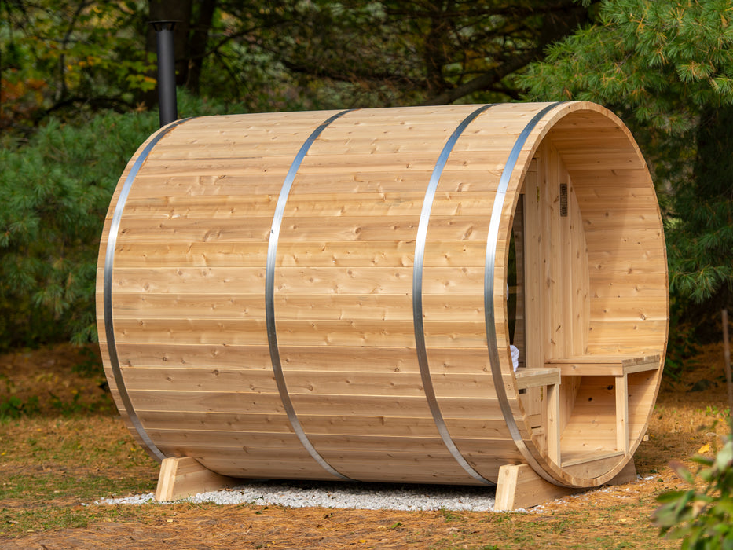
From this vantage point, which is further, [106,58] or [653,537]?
[106,58]

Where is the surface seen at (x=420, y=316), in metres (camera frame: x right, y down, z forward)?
(0.31, 0.23, 11.84)

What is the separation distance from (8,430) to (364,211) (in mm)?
10393

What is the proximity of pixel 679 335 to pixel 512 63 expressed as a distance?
4473 millimetres

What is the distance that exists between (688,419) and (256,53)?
36.0 feet

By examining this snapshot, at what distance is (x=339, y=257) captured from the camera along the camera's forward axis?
12.3m

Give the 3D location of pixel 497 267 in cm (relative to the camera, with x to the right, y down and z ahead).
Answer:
(72, -4, 1147)

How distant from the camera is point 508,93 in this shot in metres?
26.5

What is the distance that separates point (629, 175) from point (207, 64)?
18.4 meters

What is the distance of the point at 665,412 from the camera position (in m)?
21.3

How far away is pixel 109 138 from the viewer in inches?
767

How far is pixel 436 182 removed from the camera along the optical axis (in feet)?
40.0

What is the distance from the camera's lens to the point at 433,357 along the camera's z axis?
1190cm

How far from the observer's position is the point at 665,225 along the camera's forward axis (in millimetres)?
19883

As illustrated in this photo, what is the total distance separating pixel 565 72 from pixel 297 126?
4626mm

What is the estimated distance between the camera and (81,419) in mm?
23388

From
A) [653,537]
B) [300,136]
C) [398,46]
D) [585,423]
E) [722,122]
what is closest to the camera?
[653,537]

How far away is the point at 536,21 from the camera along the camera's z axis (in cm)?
2631

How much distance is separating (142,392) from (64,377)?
15.5 metres

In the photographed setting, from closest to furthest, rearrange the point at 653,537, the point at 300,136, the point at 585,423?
1. the point at 653,537
2. the point at 300,136
3. the point at 585,423

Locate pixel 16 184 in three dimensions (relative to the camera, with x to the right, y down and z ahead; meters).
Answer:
(-2.93, -0.76, 17.44)

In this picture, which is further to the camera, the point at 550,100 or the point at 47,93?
the point at 47,93

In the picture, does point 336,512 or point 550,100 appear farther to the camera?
point 550,100
